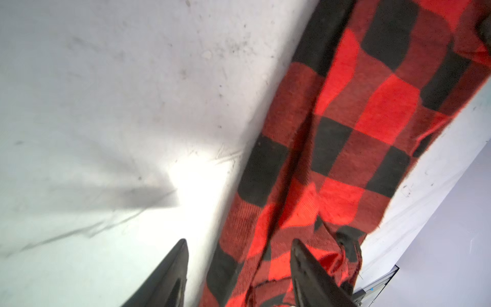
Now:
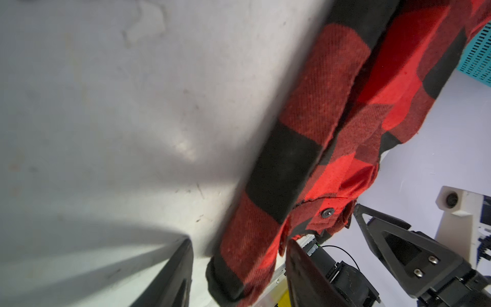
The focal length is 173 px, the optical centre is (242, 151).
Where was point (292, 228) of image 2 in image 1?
[259, 302]
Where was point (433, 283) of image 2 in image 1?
out of view
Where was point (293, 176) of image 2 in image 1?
[225, 277]
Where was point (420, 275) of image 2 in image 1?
out of view
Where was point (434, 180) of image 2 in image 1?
out of view
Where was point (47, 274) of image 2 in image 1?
out of view
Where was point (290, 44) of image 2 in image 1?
[218, 198]
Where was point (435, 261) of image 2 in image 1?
out of view
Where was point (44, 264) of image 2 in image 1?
out of view
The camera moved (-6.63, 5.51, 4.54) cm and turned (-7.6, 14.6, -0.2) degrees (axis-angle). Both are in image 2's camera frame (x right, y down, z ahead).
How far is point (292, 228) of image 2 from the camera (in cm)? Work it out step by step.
Match in image 1: (259, 302)
Lens distortion: small, but non-square pixels can throw off triangulation
Depth ≈ 13.2 cm
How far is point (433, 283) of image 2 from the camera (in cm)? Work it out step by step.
Match in image 1: out of view, so can't triangulate
Depth ≈ 19.1 cm
